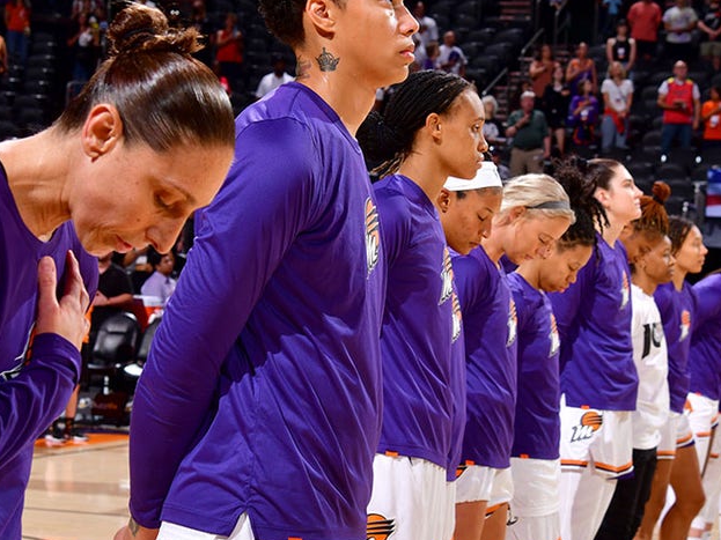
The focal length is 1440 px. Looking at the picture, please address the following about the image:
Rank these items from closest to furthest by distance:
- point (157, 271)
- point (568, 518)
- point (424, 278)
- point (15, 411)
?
1. point (15, 411)
2. point (424, 278)
3. point (568, 518)
4. point (157, 271)

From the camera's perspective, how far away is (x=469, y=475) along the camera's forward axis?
414cm

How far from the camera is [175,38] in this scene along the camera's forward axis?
1977mm

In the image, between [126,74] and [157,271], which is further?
[157,271]

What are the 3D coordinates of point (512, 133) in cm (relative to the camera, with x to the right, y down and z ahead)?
(178, -161, 1708)

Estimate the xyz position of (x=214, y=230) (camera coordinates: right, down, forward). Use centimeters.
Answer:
(-24, -6, 237)

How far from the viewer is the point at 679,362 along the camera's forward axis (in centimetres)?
686

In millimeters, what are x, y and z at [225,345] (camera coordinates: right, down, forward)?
(-222, 123, 2354)

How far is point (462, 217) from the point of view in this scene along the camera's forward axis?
4.20m

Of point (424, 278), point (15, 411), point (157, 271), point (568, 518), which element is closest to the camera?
point (15, 411)

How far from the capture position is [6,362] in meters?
1.77

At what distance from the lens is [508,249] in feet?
15.5

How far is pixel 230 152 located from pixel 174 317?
52cm

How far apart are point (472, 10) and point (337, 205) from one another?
19031 mm

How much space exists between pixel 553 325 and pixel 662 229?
1.73m

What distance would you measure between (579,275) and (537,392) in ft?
2.91

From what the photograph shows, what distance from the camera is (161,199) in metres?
1.85

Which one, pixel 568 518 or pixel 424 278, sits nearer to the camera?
pixel 424 278

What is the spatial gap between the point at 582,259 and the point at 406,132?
1562 millimetres

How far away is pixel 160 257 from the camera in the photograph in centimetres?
1441

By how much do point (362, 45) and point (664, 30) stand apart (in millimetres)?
16786

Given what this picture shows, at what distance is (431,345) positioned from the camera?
3258mm
